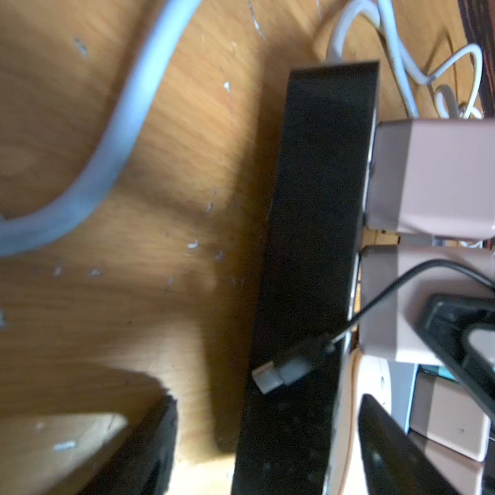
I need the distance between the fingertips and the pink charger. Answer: approx. 9.6 cm
